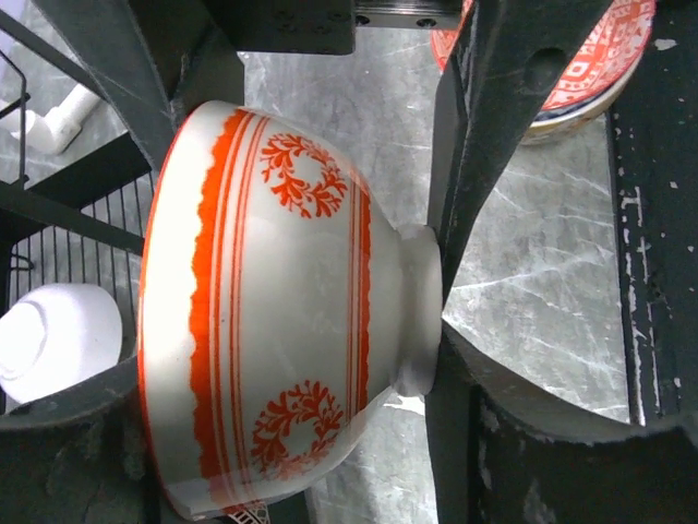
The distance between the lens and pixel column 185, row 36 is 11 cm.
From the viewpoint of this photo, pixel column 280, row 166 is 10 cm away.
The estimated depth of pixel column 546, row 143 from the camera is 33 cm.
